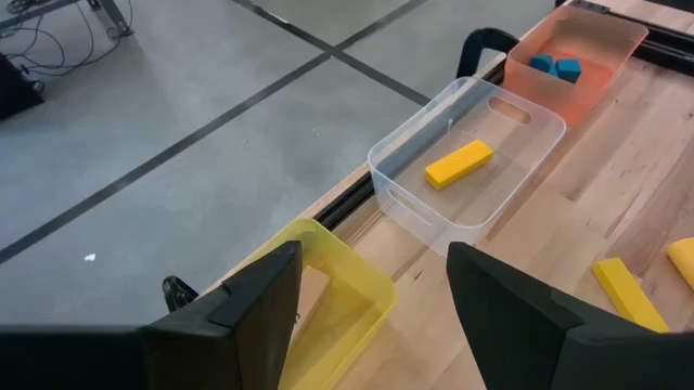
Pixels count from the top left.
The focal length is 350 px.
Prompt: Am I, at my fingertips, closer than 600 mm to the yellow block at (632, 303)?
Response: Yes

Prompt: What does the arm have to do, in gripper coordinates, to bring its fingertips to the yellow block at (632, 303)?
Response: Right by 256 mm, then down by 150 mm, then forward by 178 mm

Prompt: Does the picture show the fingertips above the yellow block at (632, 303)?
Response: Yes

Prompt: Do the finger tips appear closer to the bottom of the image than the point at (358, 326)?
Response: No

